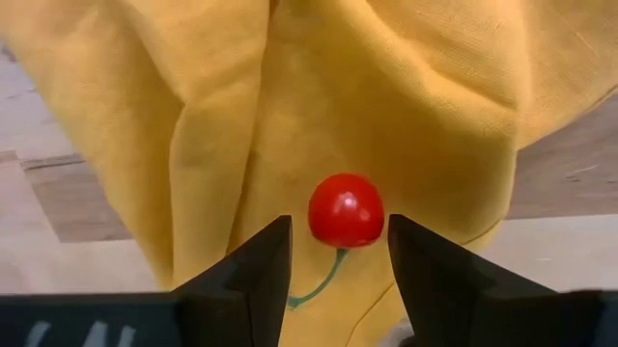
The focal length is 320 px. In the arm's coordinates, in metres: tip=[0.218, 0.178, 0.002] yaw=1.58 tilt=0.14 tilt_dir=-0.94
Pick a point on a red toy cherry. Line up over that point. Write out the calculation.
Red toy cherry: at (345, 209)
Going straight down, the gripper lands at: (345, 227)
Gap right in the picture ≈ -0.001 m
Gap up in the picture ≈ 0.013 m
Picture right, in the arm's axes = (cos(yaw), sin(yaw)) = (cos(1.58), sin(1.58)) = (-0.009, 1.000)
Picture up, in the arm's axes = (-sin(yaw), cos(yaw)) = (-1.000, -0.009)
Move = gap right * picture right + gap up * picture up = -0.001 * (-0.009, 1.000) + 0.013 * (-1.000, -0.009) = (-0.013, -0.001) m
Target = tip + move = (0.218, 0.178) + (-0.013, -0.001) = (0.205, 0.177) m
Distance to move = sqrt((-0.013)^2 + (-0.001)^2) = 0.013 m
Lined up to begin with (within 0.02 m)? 0.013 < 0.02, so yes
